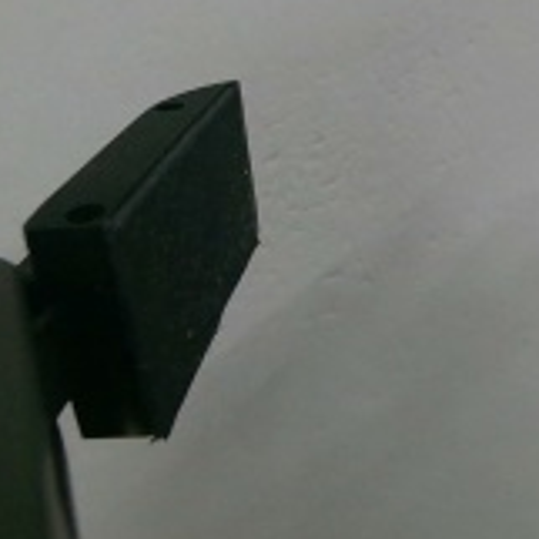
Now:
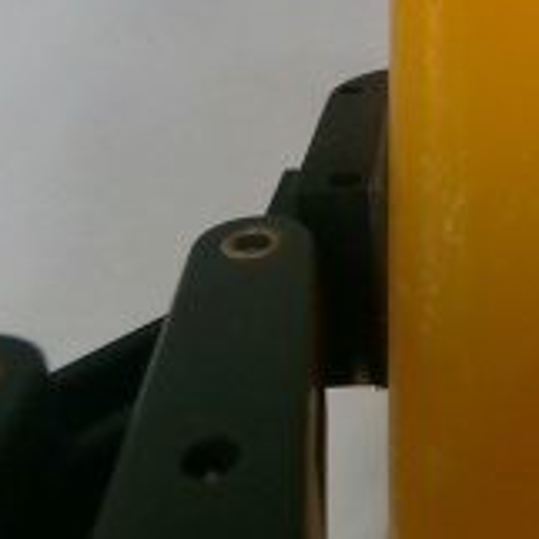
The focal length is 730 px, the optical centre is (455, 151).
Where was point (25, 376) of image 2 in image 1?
on the gripper
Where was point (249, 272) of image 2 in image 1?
on the gripper
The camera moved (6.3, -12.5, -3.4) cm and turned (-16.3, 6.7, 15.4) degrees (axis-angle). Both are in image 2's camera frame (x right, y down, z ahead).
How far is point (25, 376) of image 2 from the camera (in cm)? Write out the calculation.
In image 1: it moves with the camera, so can't triangulate
Depth by eye ~ 5.9 cm
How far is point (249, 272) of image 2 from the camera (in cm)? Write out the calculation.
In image 1: it moves with the camera, so can't triangulate
Depth by eye ~ 7.0 cm
